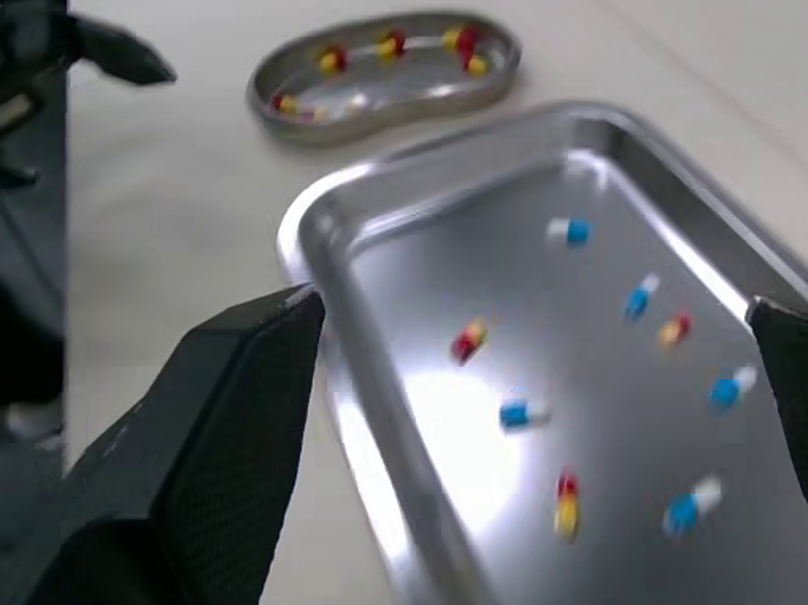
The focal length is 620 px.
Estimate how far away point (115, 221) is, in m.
0.34
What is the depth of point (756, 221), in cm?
29.6
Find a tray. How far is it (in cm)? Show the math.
Location: (338, 83)
Endpoints: (253, 104), (517, 40)
Size in the image = √((517 − 253)² + (104 − 40)²) = 272 px
Real size ≈ 17.6 cm
Depth = focal length × real size / size in the image = 620 × 17.6 / 272 = 40.1 cm
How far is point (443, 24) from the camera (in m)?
0.45
